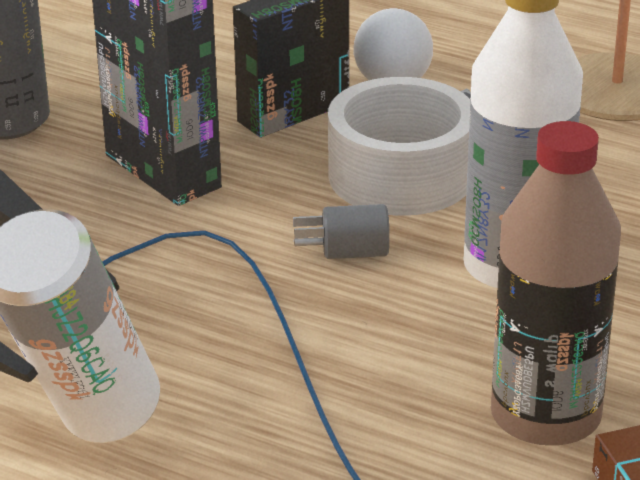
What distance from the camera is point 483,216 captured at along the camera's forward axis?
41.52 inches

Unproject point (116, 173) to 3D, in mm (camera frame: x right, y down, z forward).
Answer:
(-135, -44, 1187)

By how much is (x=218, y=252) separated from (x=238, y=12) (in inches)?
6.99

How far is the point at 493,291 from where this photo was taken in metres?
1.073

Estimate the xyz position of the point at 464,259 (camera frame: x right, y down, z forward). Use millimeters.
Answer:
(89, 12, 1095)

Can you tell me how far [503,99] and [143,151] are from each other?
27.0 centimetres

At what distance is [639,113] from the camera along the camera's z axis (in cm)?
123.4

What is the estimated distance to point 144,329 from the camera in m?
1.044

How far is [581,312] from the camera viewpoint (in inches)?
35.72

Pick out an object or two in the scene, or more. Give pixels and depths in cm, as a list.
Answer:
- plug (346,231): 108.3 cm
- bottle (555,294): 90.0 cm

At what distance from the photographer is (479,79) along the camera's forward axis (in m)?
1.014

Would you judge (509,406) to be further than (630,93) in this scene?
No

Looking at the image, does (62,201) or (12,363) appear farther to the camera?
(62,201)

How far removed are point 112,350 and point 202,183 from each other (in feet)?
1.068

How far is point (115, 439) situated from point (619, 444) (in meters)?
0.257

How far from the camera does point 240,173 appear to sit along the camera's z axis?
3.891 feet

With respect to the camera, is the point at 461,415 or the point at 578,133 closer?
the point at 578,133

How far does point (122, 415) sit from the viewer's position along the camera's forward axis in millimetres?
880
